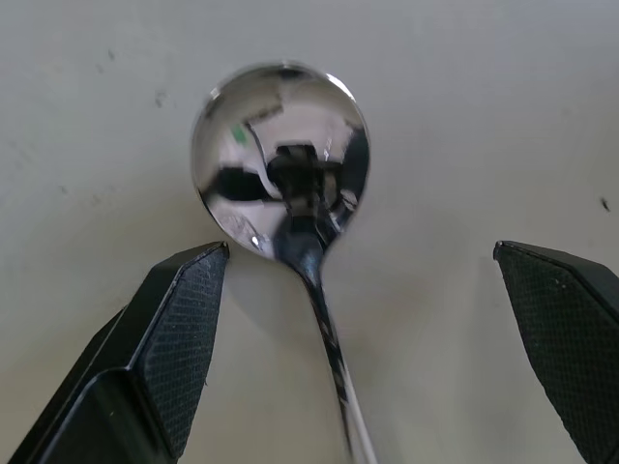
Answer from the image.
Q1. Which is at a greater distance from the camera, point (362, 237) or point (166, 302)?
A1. Looks like point (362, 237).

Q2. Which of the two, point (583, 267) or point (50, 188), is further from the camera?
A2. My answer is point (50, 188).

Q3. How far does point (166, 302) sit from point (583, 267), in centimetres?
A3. Roughly 7.9 cm.

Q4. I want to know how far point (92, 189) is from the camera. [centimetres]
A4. It's 10.0 cm away.

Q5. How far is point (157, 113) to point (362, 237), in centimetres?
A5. Approximately 6.5 cm.

